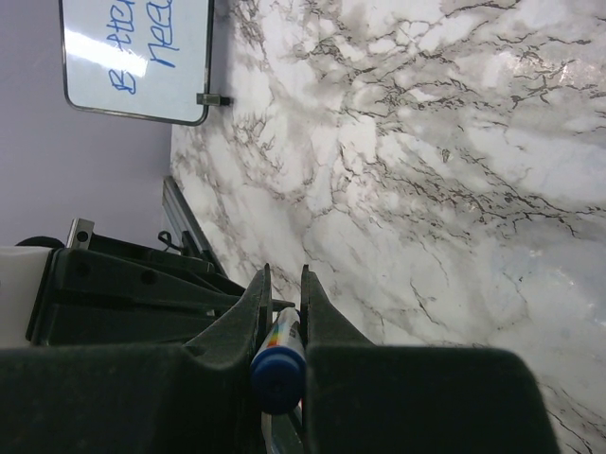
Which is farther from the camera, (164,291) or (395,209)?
(395,209)

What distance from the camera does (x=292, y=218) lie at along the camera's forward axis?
34.5 centimetres

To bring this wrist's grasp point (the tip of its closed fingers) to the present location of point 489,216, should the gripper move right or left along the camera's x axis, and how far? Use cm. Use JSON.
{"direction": "right", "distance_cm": 9.5}

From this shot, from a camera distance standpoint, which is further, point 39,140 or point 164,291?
point 39,140

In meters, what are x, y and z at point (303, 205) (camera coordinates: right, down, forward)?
(-0.002, -0.020, 0.325)

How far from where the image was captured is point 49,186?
27.49 inches

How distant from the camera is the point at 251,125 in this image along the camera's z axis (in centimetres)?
40.6

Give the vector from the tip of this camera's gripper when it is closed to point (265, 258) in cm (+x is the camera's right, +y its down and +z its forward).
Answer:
(-3.7, 1.2, 25.1)

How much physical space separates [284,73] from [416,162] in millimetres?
179

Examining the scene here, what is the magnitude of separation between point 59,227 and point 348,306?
0.710m

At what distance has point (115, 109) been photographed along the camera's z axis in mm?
475

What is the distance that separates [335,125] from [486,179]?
129mm

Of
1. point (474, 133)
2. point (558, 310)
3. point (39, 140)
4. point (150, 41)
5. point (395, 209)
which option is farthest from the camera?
point (39, 140)

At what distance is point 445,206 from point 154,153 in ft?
2.281

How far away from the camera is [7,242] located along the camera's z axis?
0.712 metres

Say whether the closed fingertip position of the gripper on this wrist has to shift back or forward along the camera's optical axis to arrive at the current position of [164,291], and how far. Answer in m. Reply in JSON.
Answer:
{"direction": "forward", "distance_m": 0.054}

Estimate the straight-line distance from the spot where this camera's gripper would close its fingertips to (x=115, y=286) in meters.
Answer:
0.104

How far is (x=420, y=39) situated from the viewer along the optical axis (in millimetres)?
205

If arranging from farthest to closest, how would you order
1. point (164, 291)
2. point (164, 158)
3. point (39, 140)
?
point (164, 158)
point (39, 140)
point (164, 291)

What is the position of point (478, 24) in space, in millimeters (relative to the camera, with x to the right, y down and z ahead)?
(83, -98, 176)

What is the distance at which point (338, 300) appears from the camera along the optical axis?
0.292 m

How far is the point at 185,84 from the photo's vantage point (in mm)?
443

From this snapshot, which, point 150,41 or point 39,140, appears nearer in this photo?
point 150,41

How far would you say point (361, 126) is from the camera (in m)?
0.253

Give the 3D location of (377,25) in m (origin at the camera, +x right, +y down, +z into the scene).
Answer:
(0.045, -0.129, 0.233)

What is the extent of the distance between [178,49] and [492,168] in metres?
0.396

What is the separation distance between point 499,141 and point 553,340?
9.2 centimetres
